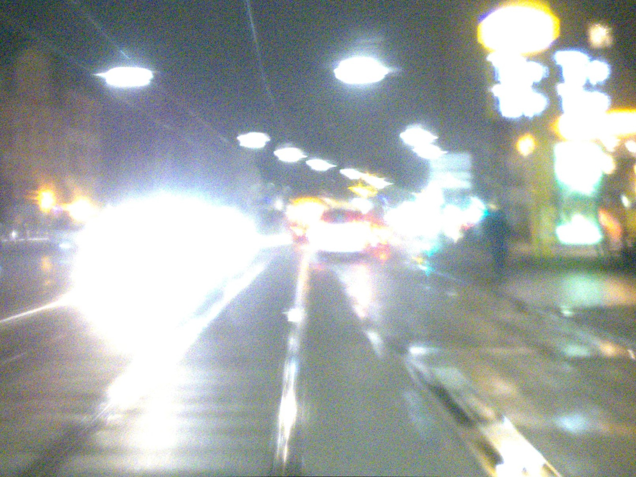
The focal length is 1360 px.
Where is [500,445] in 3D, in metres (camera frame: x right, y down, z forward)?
(1.29, 1.46, 9.67)

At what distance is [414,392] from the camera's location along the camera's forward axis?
12.3m

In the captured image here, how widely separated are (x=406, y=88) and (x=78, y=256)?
1897 cm

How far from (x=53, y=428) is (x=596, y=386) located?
5382mm

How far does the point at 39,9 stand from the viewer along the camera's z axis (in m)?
36.2

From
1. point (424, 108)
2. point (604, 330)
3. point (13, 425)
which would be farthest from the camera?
point (424, 108)

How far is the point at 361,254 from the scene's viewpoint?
49971 millimetres

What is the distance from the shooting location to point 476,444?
31.2 ft

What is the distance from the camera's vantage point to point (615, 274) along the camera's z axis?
3493cm

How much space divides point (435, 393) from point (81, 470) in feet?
15.4

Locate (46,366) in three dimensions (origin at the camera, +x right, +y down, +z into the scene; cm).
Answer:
(-289, 135, 1447)

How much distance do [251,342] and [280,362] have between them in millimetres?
2974

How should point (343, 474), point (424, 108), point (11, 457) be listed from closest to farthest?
point (343, 474) < point (11, 457) < point (424, 108)

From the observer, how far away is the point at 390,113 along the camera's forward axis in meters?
60.9

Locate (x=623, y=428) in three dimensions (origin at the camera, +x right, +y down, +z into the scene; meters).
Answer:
(2.34, 1.45, 10.44)

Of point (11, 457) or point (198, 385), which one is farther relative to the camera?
point (198, 385)

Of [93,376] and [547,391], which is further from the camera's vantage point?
[93,376]

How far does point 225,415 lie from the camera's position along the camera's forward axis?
10.7 metres

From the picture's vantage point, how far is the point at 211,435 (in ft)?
32.0

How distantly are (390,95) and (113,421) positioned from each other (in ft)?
168

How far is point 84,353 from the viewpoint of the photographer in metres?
15.9

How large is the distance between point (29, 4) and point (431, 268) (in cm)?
3009

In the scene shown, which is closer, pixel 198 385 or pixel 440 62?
pixel 198 385
